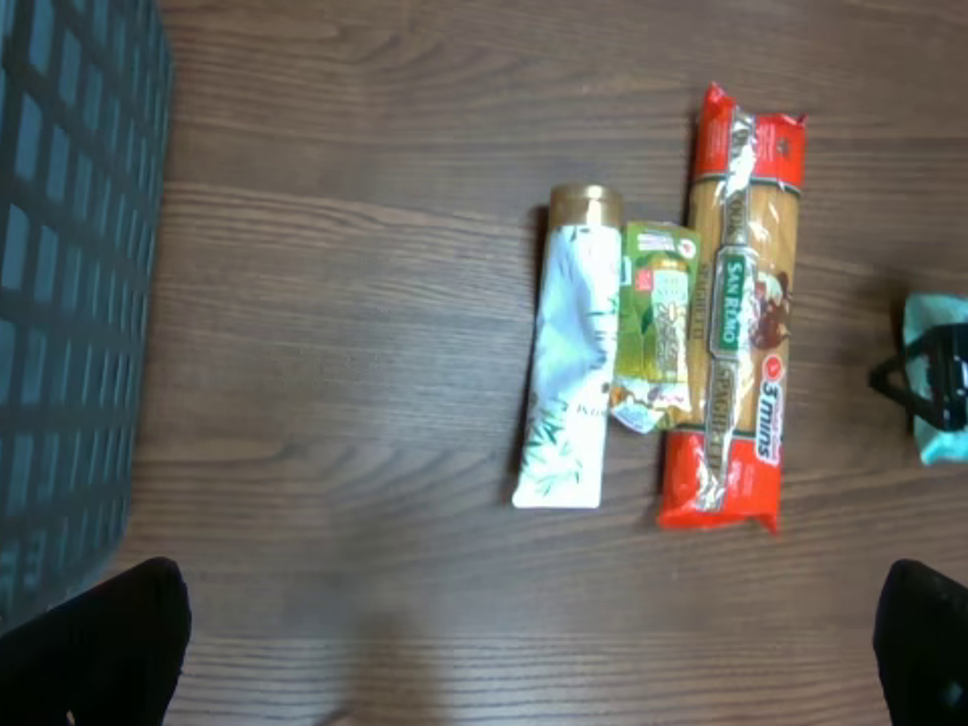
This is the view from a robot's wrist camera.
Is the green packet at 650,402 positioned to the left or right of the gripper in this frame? right
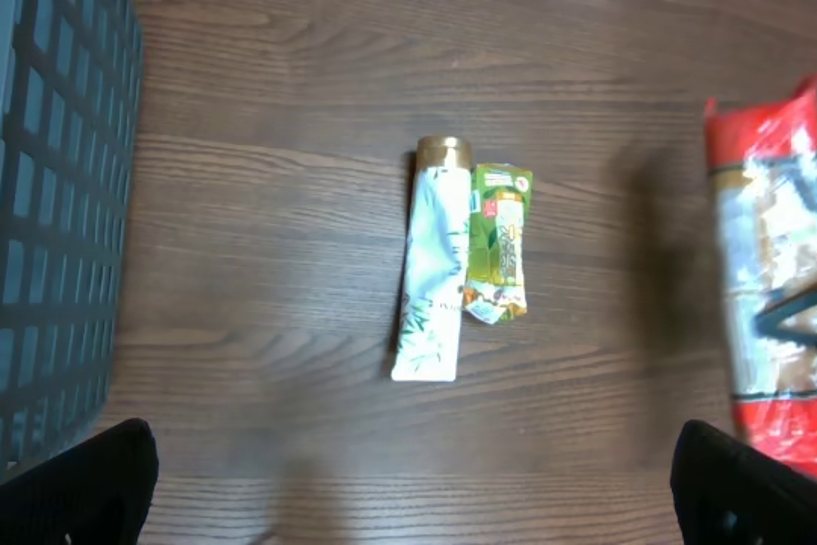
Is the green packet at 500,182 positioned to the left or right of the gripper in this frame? right
